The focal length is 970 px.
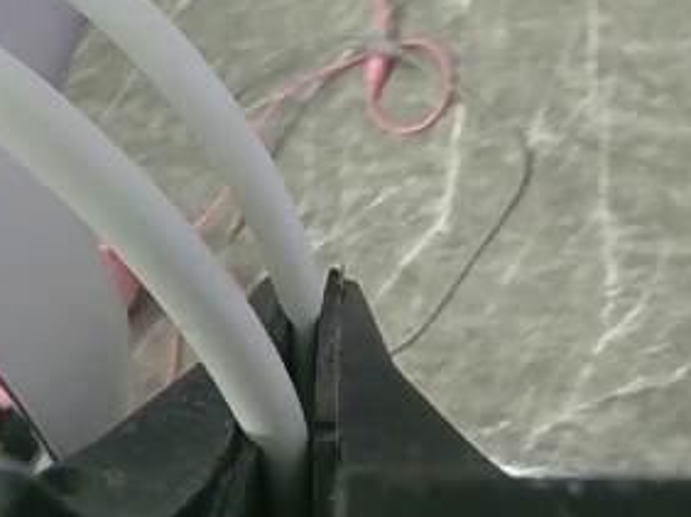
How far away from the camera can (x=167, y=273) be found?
0.279 ft

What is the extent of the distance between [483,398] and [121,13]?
20.70 inches

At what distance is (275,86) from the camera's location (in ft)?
2.64

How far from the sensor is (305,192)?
0.74 meters

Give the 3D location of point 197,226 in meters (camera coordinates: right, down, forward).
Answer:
(-0.121, -0.027, 0.786)

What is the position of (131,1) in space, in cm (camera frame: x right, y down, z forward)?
(-2.3, -2.8, 10.2)

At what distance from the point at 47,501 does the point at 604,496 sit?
2.2 cm

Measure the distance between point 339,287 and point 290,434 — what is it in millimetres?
44

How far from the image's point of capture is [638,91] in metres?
0.63

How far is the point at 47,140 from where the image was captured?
76 millimetres

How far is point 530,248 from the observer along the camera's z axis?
2.051 feet

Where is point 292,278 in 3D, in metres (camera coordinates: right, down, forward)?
(-0.007, 0.002, 0.123)

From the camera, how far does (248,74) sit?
2.713 ft

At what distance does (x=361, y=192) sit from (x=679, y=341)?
259 mm

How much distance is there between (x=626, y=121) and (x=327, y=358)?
1.823 feet

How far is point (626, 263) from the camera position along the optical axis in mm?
588

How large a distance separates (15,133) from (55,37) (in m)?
0.97

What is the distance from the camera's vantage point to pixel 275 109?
794 mm
